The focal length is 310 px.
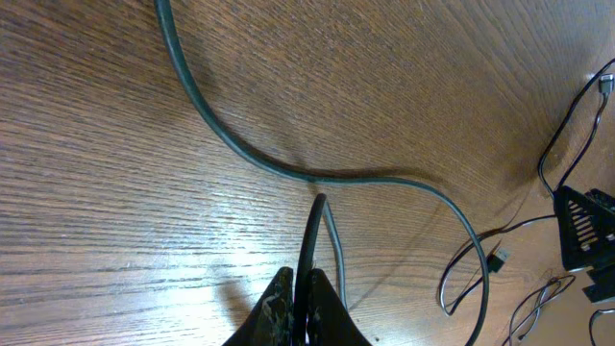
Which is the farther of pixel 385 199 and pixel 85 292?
pixel 385 199

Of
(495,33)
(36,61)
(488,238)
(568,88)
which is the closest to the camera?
(36,61)

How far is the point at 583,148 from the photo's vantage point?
38.2cm

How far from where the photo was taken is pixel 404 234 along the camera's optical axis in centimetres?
21.8

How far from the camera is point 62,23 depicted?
0.255 ft

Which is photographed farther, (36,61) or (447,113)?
(447,113)

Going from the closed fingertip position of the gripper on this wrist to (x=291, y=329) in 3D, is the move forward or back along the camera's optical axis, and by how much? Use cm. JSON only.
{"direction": "back", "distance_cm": 1.8}

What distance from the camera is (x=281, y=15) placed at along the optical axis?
0.107m

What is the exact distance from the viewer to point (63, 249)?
9.9 centimetres

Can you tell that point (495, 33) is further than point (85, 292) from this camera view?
Yes

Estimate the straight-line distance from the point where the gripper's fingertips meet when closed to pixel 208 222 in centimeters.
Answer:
5.2

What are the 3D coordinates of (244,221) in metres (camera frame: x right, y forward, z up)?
(-0.028, 0.135, -0.021)

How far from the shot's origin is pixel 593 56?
27.7 centimetres

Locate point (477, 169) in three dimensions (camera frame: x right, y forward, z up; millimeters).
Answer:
(131, 241, 3)

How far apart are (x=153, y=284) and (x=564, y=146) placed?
0.409 meters

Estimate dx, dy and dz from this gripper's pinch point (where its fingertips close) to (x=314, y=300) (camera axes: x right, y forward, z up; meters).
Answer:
(0.002, -0.022, 0.004)

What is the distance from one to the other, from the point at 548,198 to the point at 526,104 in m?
0.211

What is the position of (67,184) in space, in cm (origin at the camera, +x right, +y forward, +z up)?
(-7.2, 9.3, -0.3)

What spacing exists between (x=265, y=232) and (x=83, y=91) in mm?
88

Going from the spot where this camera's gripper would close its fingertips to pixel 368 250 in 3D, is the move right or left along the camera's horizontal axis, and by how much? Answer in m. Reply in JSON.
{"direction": "right", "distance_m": 0.040}

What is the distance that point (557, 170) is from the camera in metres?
0.360

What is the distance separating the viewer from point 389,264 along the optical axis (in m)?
0.226

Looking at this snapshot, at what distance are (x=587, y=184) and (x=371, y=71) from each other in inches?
20.55

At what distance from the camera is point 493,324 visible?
51.1 cm

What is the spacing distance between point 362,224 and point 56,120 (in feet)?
0.492

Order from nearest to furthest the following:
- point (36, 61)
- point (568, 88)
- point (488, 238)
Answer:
point (36, 61), point (568, 88), point (488, 238)
